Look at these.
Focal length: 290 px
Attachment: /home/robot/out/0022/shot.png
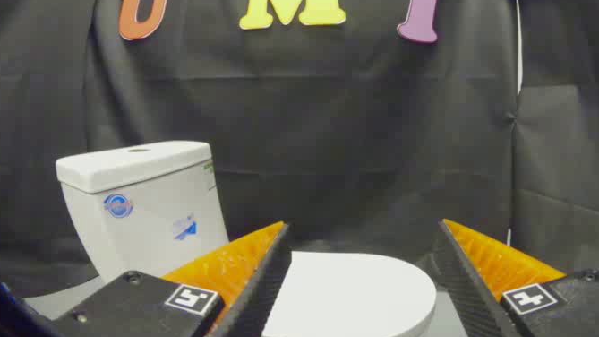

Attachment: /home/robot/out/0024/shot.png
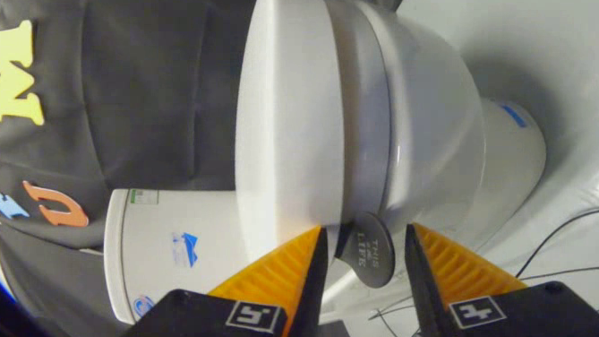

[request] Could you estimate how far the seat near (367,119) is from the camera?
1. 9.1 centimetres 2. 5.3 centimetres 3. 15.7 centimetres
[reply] 3.
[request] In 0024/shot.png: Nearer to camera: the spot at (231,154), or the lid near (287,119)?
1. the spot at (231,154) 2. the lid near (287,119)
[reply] 2.
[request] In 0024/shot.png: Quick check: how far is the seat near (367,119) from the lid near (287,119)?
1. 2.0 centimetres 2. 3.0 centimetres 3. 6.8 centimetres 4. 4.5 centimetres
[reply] 4.
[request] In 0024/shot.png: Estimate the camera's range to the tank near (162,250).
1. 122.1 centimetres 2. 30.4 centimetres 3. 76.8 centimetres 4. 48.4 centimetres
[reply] 4.
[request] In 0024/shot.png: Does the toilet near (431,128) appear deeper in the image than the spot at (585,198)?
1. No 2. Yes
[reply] 1.
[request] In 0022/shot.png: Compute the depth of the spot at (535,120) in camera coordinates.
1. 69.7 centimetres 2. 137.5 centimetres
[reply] 1.
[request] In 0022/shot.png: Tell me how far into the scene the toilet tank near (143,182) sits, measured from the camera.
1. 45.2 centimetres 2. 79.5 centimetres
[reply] 1.
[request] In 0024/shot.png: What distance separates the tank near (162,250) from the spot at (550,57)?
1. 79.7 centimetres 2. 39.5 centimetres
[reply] 1.
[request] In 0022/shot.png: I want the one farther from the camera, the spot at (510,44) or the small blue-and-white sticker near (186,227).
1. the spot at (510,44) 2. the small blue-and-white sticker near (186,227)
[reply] 1.
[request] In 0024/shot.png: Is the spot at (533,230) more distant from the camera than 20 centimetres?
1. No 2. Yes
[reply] 2.
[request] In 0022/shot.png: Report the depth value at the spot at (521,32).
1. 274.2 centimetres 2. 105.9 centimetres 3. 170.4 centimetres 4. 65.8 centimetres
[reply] 4.
